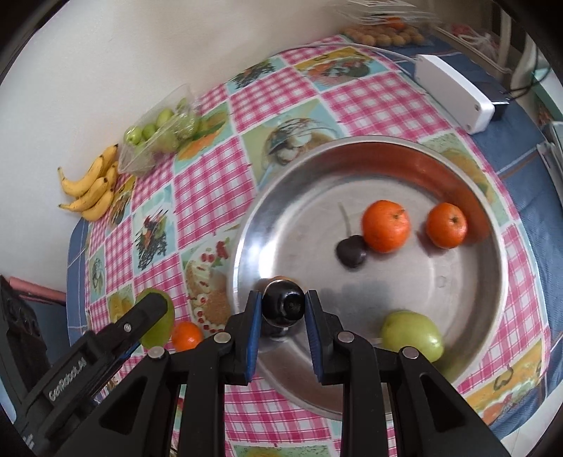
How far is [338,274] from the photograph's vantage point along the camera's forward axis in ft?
0.599

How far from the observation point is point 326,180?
197 millimetres

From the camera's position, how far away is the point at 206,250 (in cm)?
24.2

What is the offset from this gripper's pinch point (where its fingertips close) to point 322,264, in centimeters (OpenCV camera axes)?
(3.7, -1.6, 6.0)

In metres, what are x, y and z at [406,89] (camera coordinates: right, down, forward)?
(0.166, -0.201, 0.194)

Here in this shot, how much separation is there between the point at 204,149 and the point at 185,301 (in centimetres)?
21.9

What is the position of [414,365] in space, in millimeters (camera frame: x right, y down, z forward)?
(48, 44, 56)

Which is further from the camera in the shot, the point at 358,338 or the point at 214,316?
the point at 214,316

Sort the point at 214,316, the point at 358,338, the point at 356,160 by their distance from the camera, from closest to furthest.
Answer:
the point at 358,338, the point at 356,160, the point at 214,316

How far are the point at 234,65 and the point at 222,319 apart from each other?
0.448 m

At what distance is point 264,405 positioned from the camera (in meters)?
0.172

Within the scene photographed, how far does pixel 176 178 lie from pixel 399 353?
34.5 centimetres

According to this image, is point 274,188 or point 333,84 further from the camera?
point 333,84

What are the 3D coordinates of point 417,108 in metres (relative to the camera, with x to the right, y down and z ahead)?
(0.165, -0.161, 0.185)

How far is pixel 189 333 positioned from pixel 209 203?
0.158 metres

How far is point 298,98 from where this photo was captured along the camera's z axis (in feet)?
0.814

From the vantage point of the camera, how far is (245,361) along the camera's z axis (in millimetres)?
69

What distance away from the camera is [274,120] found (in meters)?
0.253

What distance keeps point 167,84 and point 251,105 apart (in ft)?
0.711

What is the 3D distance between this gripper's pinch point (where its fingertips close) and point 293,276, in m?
0.069

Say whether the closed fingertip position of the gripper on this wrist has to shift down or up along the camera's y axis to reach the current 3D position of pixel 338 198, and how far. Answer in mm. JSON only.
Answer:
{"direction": "up", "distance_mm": 78}

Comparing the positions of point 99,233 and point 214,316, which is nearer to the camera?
point 214,316

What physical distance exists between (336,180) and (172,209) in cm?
23.2

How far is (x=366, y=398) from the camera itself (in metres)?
0.046

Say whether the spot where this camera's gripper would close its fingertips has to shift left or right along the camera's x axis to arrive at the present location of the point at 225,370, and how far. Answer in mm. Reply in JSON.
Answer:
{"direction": "left", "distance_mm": 21}

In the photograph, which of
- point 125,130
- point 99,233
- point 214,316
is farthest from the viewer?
point 99,233

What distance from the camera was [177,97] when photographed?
32.3cm
